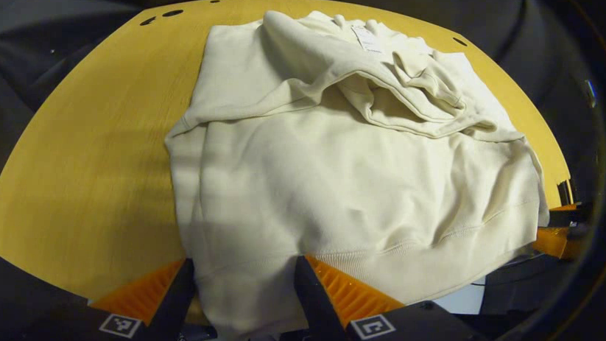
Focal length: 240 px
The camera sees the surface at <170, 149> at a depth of 175 millimeters.
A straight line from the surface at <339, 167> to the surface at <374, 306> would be 116 millimeters long.
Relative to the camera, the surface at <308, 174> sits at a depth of 170 millimeters.
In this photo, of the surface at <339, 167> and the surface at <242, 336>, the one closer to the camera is the surface at <242, 336>.
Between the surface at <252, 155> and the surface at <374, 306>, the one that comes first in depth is the surface at <374, 306>.
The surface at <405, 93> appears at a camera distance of 182 millimeters.
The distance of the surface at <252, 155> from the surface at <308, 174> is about 46 millimeters.
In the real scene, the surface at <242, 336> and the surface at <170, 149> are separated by 173 millimeters, point to point.
